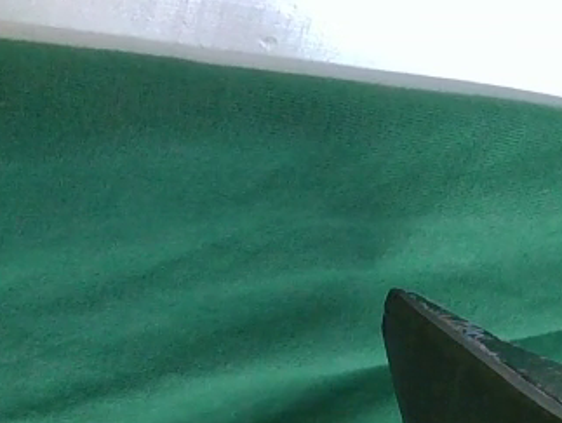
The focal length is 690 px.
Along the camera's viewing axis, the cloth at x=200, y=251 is 14.9 cm out.
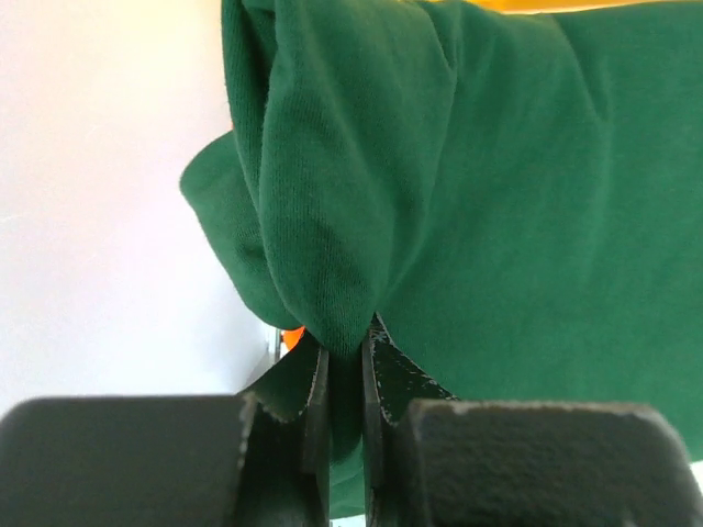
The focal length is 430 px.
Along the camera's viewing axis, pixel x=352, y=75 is 10.5 cm out.
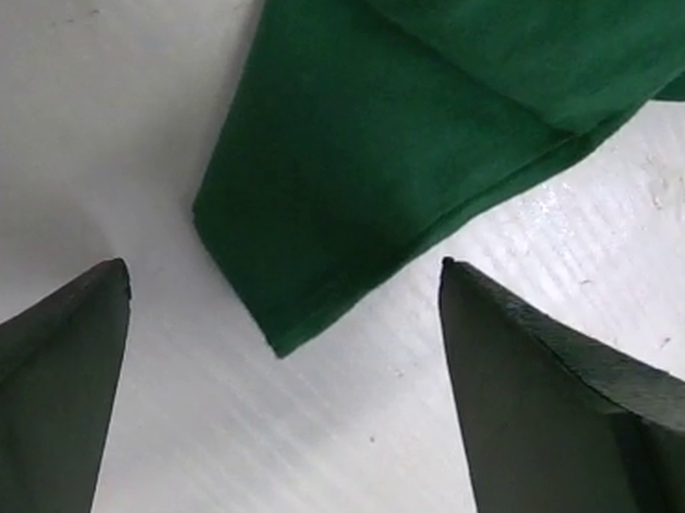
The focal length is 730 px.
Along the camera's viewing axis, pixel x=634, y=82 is 15.1 cm out.
